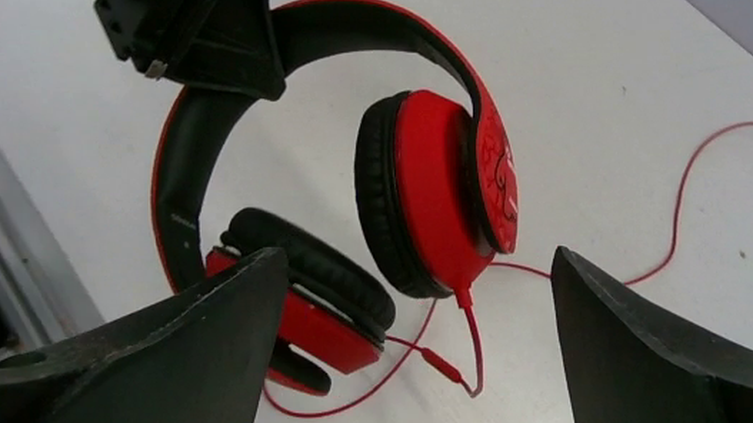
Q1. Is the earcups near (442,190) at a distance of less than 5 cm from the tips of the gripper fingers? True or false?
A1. False

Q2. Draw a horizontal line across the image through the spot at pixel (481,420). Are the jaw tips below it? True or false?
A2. False

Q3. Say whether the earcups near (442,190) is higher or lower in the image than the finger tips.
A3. Higher

